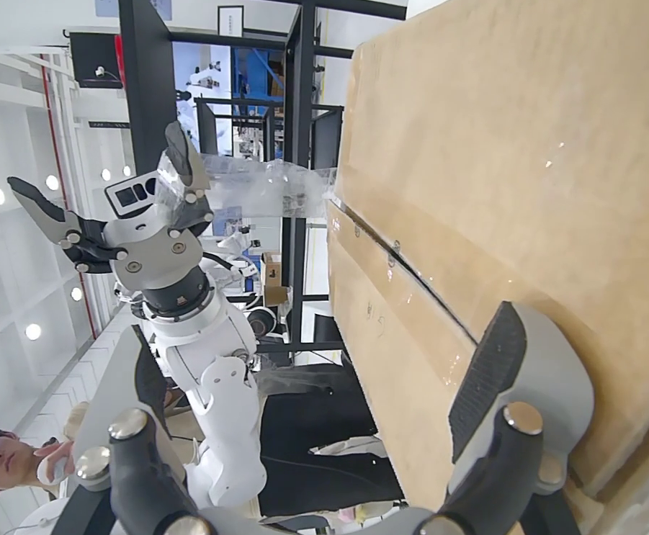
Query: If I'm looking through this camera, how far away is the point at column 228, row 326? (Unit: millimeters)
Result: 378 mm
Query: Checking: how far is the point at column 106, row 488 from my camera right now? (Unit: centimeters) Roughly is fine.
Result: 7 cm
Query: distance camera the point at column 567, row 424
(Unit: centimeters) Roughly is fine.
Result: 7 cm
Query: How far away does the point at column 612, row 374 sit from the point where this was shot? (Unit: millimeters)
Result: 78 mm
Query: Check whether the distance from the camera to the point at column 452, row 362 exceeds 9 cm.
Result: Yes
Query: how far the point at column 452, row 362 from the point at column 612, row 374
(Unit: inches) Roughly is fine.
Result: 3 in
